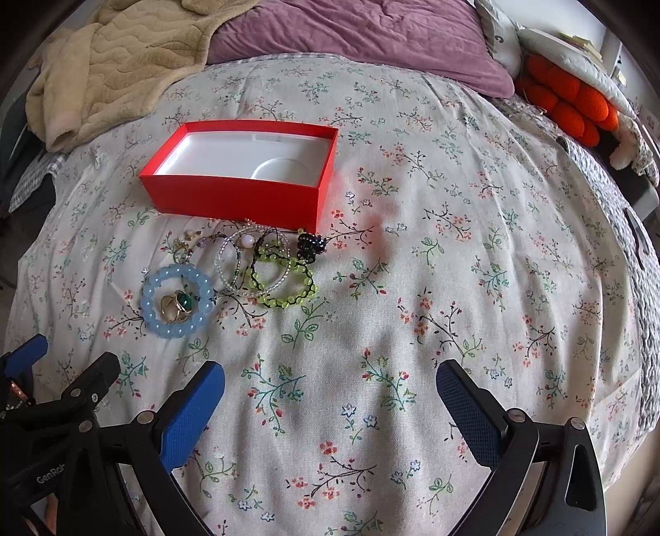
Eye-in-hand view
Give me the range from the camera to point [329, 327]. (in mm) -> 187 millimeters
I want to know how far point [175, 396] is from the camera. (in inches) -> 2.9 inches
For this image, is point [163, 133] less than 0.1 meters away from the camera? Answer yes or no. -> no
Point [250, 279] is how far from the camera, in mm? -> 197 millimeters
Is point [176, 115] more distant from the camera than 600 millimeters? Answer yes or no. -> no
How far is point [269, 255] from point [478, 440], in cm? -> 19.1 centimeters
